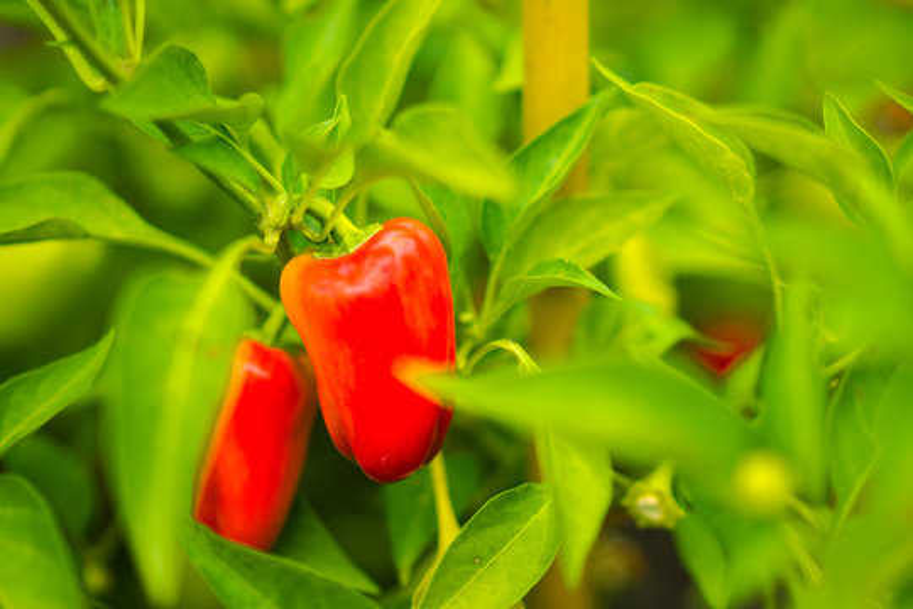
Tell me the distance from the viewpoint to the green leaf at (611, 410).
32.7 cm, roughly.

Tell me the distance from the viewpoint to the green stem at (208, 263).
49.2 cm, roughly.

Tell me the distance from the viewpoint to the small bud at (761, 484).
34.3 cm, roughly.

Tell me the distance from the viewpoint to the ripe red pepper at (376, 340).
43.1 cm, roughly.

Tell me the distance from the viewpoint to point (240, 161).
43.6 cm, roughly.

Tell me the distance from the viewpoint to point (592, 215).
49.1 cm, roughly.

